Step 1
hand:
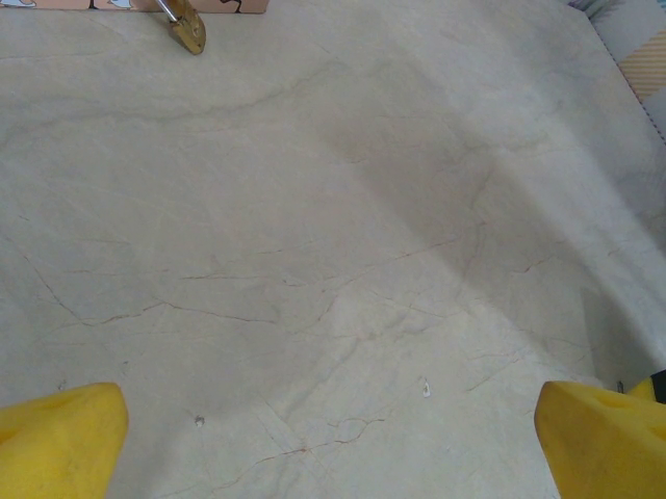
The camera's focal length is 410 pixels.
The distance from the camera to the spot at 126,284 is 20 centimeters.
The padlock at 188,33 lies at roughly 27 centimeters from the camera.
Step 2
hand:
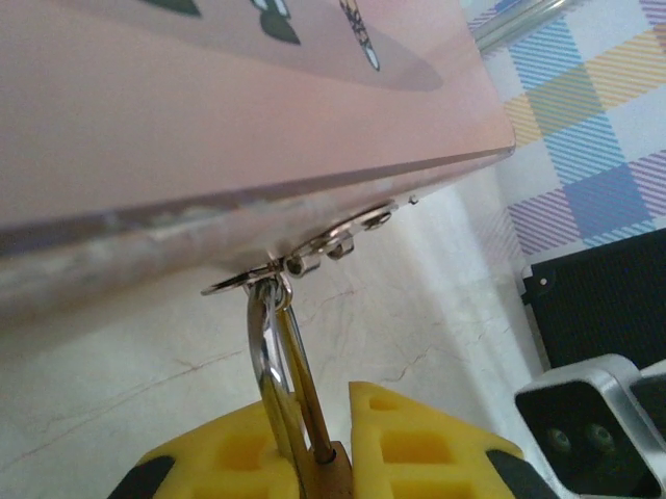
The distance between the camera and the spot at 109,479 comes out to 9 centimeters.
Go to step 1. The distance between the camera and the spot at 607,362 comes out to 34 centimeters.
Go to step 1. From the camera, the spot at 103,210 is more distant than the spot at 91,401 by 13 centimeters.
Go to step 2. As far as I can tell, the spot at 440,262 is 31 centimeters from the camera.
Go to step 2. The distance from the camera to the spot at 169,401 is 11 centimeters.
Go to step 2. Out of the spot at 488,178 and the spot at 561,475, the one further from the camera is the spot at 488,178.
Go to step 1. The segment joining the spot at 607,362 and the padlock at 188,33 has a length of 41 centimeters.
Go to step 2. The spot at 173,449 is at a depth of 6 centimeters.
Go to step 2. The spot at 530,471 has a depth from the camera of 6 centimeters.
